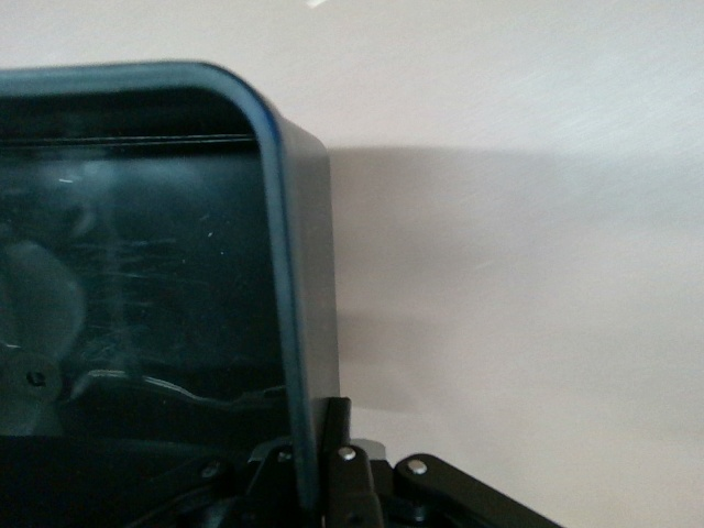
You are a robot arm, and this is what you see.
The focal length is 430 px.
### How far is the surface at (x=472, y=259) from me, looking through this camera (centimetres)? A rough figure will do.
Depth: 21 centimetres.

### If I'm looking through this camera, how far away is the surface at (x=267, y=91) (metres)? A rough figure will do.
It's roughly 0.21 metres from the lens.

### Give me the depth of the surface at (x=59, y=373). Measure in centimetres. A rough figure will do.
Roughly 22 centimetres.

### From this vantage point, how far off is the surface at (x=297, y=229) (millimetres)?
Roughly 88 millimetres from the viewpoint.

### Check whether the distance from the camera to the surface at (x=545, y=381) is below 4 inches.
no

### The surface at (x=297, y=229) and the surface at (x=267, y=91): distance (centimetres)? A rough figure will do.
The distance is about 15 centimetres.

